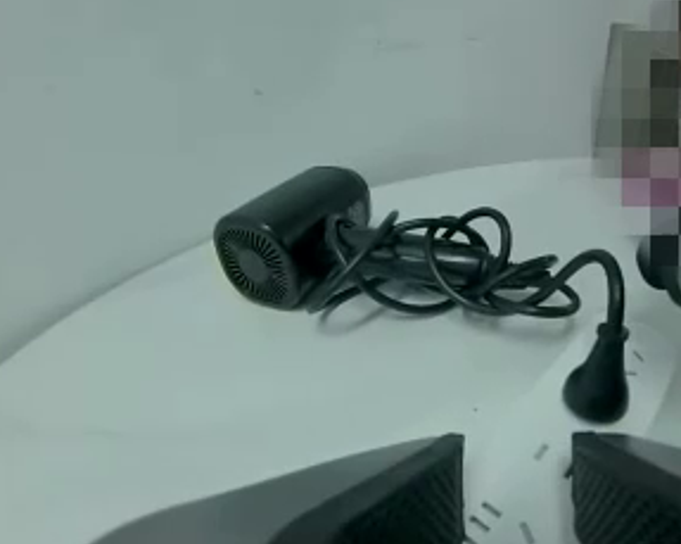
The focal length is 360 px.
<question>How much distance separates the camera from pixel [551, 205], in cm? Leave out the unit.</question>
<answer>34.0</answer>
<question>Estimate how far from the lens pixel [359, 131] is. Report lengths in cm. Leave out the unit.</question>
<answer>44.1</answer>
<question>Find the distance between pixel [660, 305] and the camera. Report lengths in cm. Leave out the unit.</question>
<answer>17.0</answer>
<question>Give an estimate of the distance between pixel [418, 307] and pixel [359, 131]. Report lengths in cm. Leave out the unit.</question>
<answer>29.4</answer>
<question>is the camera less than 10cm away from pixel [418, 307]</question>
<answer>No</answer>
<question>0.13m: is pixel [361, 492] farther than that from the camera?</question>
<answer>No</answer>
